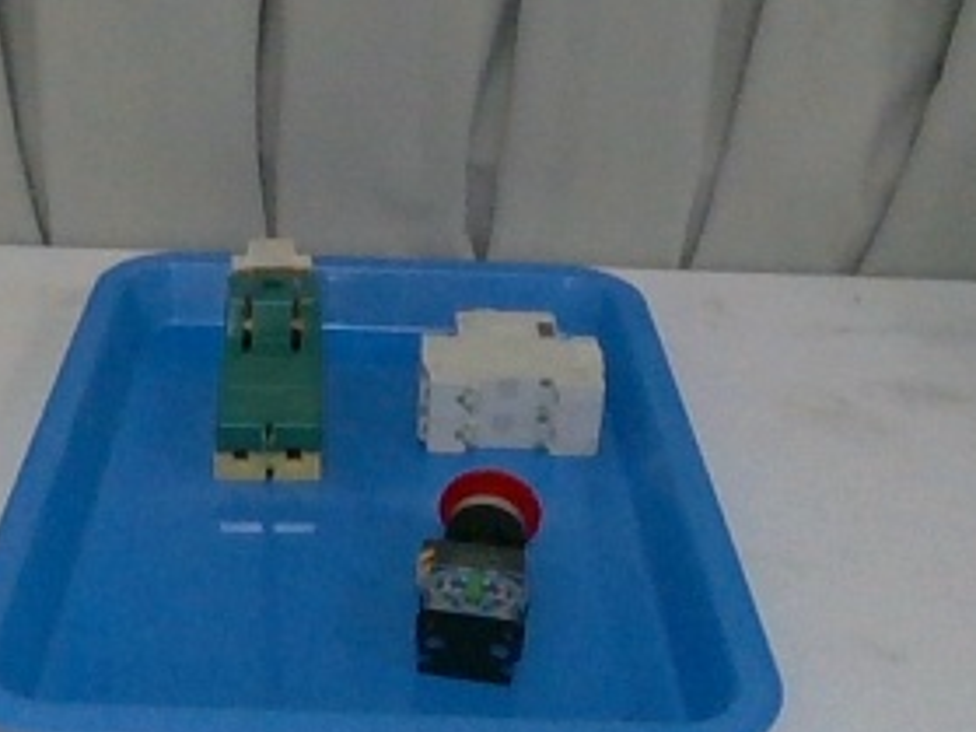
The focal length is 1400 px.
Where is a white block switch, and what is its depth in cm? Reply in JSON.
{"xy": [512, 387], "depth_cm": 57.9}
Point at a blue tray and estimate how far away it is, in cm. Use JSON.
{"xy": [124, 614], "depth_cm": 50.2}
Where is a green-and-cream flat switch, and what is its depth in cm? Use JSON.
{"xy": [271, 373], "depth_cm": 59.0}
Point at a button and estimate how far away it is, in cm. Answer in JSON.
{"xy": [477, 572], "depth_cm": 47.4}
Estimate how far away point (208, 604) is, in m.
0.509
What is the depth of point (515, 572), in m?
0.475
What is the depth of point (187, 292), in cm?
68.3
